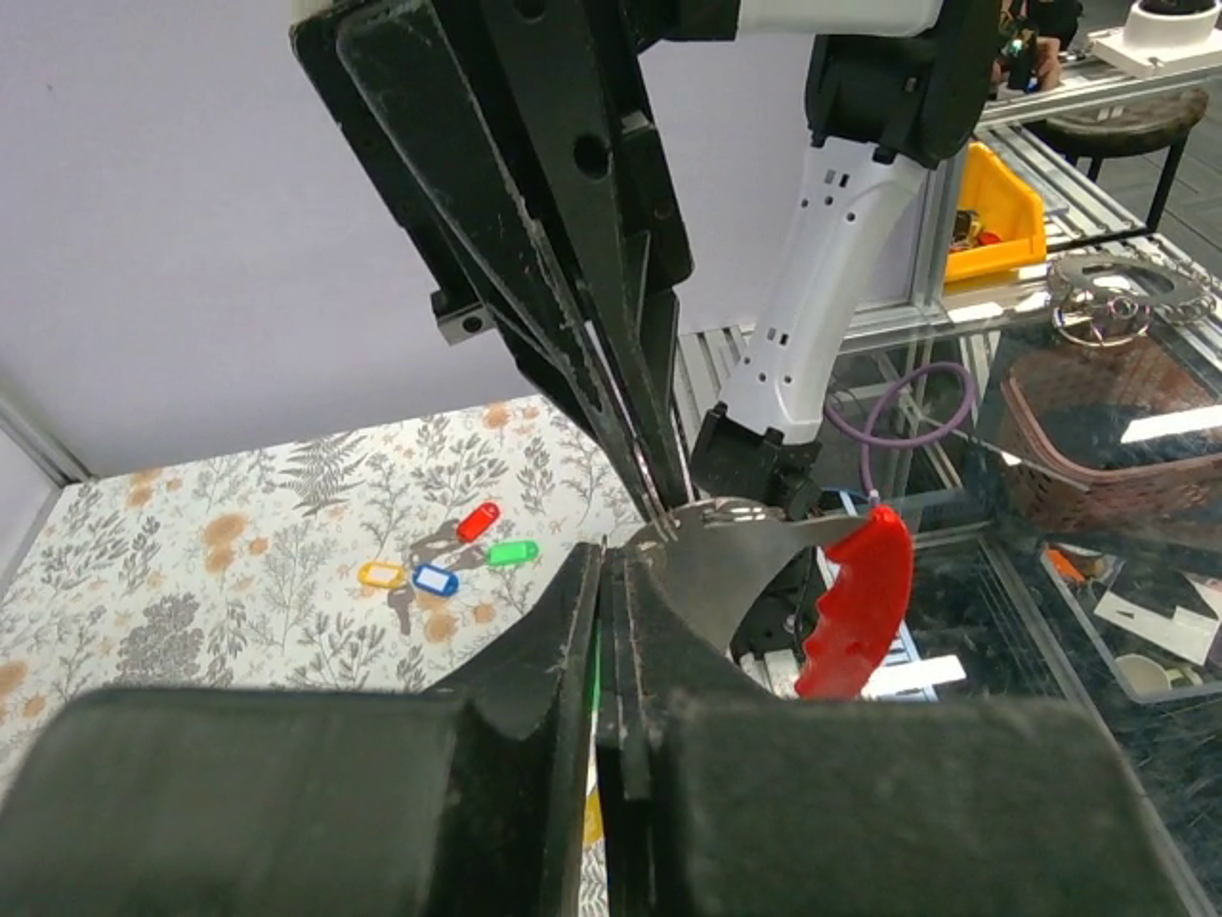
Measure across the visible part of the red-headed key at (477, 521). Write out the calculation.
Real size: about 4.5 cm
Opposite edges: (460, 539), (494, 505)
Size in the image = sqrt((494 - 460)^2 + (539 - 505)^2) = 48 px
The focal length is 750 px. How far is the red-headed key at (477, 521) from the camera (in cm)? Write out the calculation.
Depth = focal length * real size / size in the image = 750 * 4.5 / 48 = 70.3 cm
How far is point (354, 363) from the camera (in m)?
0.847
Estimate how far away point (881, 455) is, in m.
0.696
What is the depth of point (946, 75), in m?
0.409
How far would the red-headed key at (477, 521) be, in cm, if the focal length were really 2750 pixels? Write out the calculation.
Depth = focal length * real size / size in the image = 2750 * 4.5 / 48 = 257.8 cm
